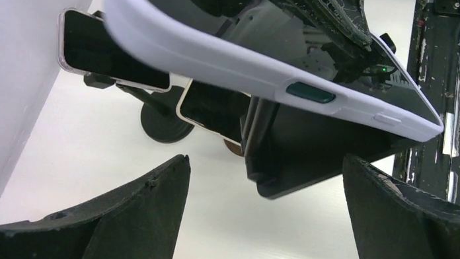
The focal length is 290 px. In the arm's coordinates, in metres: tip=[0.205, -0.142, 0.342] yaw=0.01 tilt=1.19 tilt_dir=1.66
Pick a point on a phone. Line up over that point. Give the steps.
Phone: pixel (90, 53)
Where the gripper would land: (265, 160)
Gap right in the picture ~ -0.229 m
Gap up in the picture ~ 0.153 m
Picture right, in the arm's axes = (cos(yaw), sin(yaw)) = (cos(0.01), sin(0.01)) = (1.000, 0.010)
Picture up, in the arm's axes = (-sin(yaw), cos(yaw)) = (-0.010, 1.000)
Move = gap right * picture right + gap up * picture up = -0.229 * (1.000, 0.010) + 0.153 * (-0.010, 1.000) = (-0.231, 0.151) m
Goal = tip + move = (0.205, -0.142) + (-0.231, 0.151) = (-0.026, 0.009) m
Distance to move = sqrt((-0.231)**2 + 0.151**2) = 0.276 m
Already lined up (within 0.02 m)? 0.276 >= 0.02, so no
